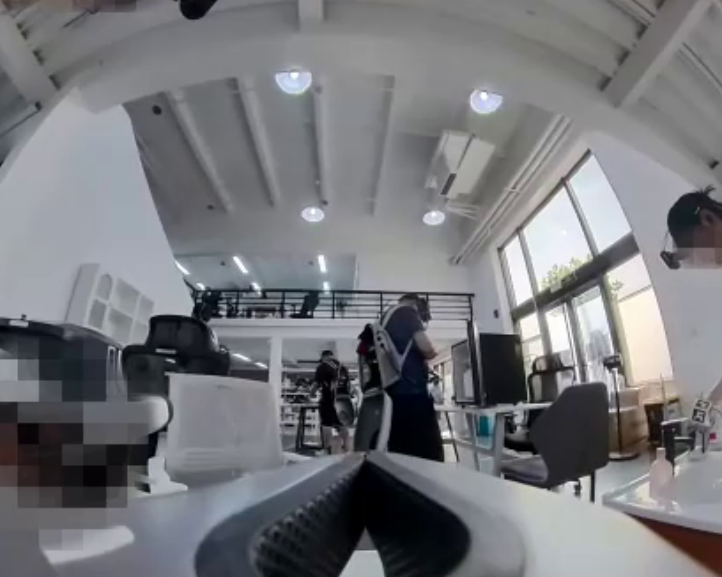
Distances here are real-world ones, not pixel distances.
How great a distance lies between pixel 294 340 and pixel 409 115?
5.948m

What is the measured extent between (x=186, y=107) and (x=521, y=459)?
748.7 cm

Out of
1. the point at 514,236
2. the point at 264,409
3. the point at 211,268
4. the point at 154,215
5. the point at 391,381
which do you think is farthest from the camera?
the point at 211,268

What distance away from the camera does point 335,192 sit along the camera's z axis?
23.609 ft

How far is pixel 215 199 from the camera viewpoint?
6.909 meters

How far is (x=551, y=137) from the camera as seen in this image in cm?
383.4

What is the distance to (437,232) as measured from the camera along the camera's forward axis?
25.683 ft

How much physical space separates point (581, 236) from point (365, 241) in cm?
524.7

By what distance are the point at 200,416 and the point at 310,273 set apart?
7.014m

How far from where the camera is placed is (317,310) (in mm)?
7342

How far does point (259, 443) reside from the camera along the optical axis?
0.968 metres

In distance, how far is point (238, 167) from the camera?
6.295 m

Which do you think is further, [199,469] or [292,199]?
[292,199]

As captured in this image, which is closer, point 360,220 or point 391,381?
point 391,381

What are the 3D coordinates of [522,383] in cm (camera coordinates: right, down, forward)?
(111.2, 62.6, 158.1)

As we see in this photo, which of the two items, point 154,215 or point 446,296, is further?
point 446,296

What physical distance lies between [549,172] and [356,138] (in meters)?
4.093

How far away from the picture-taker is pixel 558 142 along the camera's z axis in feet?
12.763

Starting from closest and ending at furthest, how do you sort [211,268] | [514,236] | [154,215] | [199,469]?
[199,469]
[154,215]
[514,236]
[211,268]

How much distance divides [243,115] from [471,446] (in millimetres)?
6900

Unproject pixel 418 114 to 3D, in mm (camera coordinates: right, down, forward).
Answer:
(1171, -3634, 5046)

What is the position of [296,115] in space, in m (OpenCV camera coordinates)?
(-1.385, -3.777, 5.294)

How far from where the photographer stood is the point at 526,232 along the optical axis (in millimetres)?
5671
